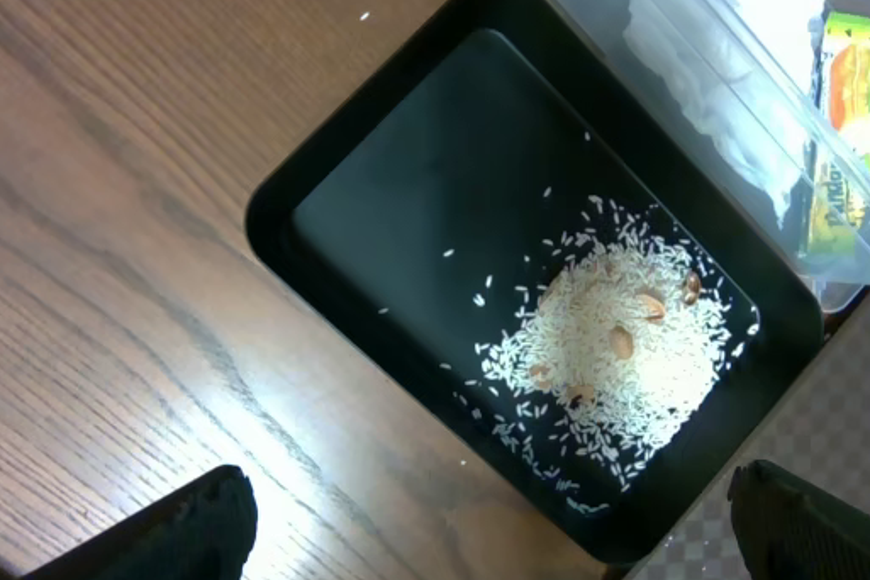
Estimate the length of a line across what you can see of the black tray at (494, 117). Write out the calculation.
Actual size ≈ 28.2 cm
Edge pixels: (361, 88), (728, 455)
Size in the image = √((728 - 361)² + (455 - 88)²) = 519 px
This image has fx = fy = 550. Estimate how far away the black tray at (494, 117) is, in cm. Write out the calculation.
Distance from the camera = focal length × actual size / size in the image = 550 × 28.2 / 519 = 29.9 cm
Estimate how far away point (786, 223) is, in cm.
31.8
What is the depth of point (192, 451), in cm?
28.5
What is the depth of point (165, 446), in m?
0.28
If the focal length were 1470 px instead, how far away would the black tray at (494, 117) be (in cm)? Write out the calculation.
Distance from the camera = focal length × actual size / size in the image = 1470 × 28.2 / 519 = 79.9 cm
